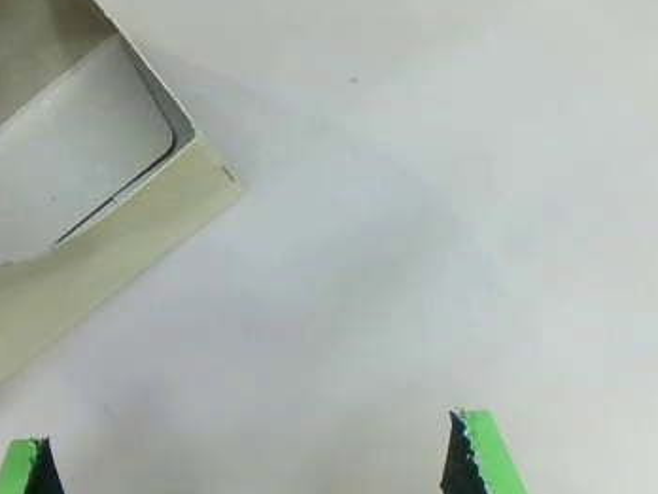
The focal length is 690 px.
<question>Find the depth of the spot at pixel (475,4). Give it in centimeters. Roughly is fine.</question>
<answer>Roughly 25 centimeters</answer>
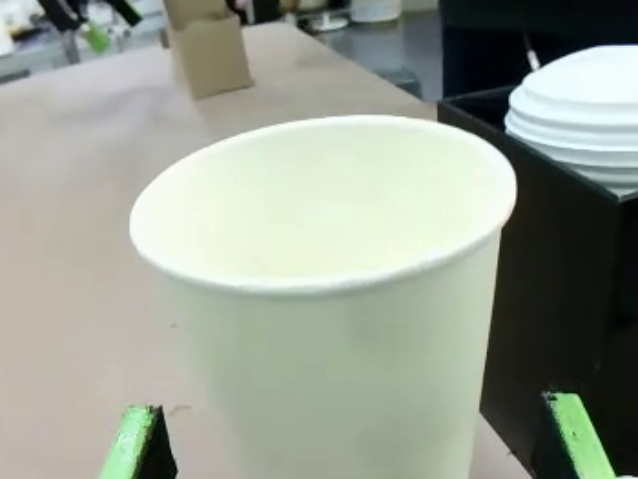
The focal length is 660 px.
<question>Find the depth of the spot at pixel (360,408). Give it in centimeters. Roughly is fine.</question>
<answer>Roughly 13 centimeters</answer>
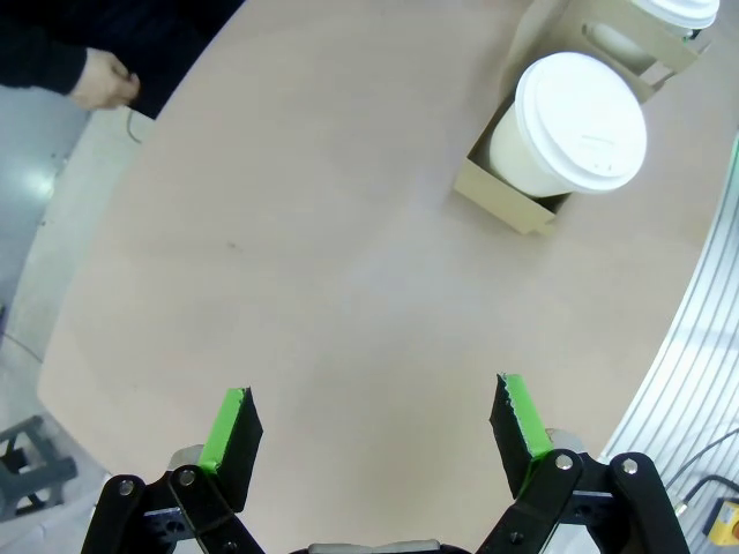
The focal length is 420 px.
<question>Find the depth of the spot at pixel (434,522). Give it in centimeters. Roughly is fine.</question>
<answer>Roughly 38 centimeters</answer>
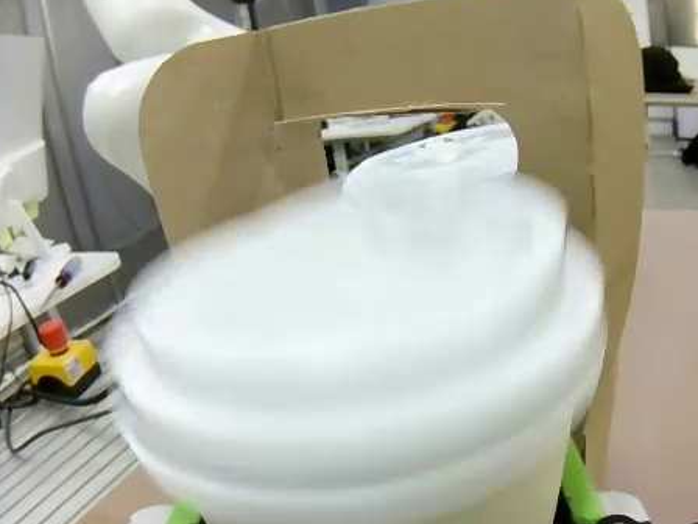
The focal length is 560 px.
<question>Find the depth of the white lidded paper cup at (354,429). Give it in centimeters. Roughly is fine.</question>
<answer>Roughly 6 centimeters</answer>
